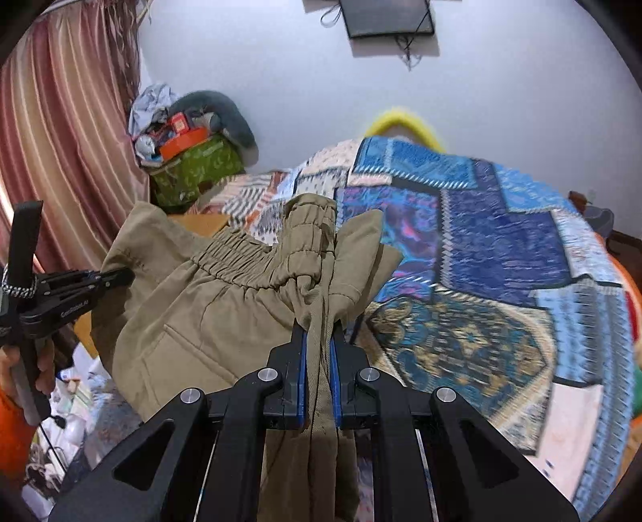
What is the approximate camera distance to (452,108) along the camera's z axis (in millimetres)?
879

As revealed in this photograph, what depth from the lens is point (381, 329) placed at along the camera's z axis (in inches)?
8.05

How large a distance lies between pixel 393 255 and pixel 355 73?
4.070 ft

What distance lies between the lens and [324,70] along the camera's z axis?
0.96 metres

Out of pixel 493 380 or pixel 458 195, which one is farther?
pixel 458 195

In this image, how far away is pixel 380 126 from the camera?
107.7cm

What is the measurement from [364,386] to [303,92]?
55.31 inches

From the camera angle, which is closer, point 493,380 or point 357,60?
point 493,380

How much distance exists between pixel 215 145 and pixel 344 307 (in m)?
1.48

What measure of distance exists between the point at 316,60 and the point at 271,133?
527 millimetres

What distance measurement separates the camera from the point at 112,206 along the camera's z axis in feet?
3.64

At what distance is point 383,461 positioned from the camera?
43mm

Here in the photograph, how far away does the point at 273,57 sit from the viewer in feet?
3.16

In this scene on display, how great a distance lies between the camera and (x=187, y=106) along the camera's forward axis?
43.01 inches

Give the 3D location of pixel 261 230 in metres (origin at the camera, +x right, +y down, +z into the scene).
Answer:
(-0.099, -0.071, 0.460)

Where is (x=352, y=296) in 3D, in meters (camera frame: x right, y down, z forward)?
(0.020, 0.015, 0.125)

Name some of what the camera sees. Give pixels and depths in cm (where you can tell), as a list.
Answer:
- screen [387,17]
- blue patchwork quilt [501,249]: 29.0 cm
- striped curtain [60,140]
- pants [209,304]

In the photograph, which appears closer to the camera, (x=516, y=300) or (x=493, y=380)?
(x=493, y=380)
